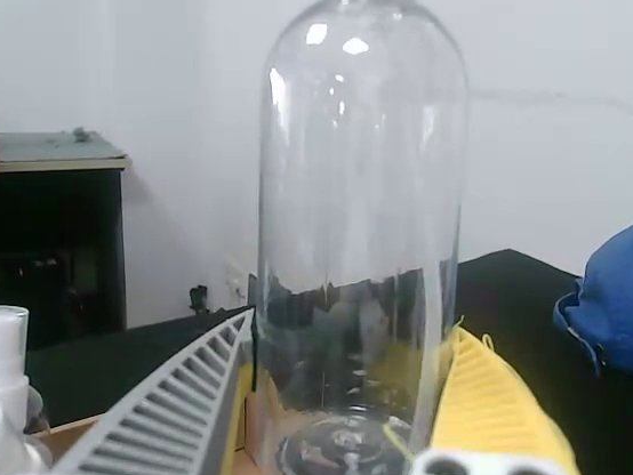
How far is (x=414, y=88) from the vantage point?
0.10 metres

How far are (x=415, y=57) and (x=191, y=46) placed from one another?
1.97m

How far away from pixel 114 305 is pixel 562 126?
162.2 centimetres

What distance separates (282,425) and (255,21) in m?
1.71

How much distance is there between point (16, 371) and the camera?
0.628ft

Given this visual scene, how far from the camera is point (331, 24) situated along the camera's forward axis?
10.7 centimetres

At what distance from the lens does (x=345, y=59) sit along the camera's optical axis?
105 mm

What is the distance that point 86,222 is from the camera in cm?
181.6

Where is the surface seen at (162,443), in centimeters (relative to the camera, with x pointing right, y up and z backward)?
(-2.5, -3.4, -8.6)

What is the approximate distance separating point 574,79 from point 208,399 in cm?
95.4

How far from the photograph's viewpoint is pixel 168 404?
9.4 centimetres

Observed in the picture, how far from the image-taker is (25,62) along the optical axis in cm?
173.3

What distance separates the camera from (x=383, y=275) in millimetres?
107

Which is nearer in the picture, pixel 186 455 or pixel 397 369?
pixel 186 455

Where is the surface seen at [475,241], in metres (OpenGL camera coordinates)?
(0.321, -0.008, -1.045)

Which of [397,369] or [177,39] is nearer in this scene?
[397,369]
